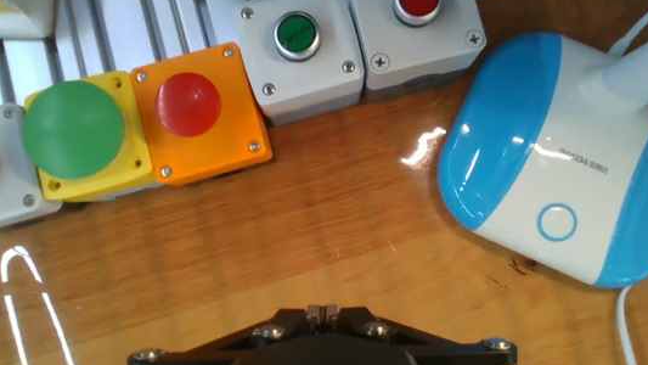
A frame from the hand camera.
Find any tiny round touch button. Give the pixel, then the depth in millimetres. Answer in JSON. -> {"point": [557, 222], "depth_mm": 373}
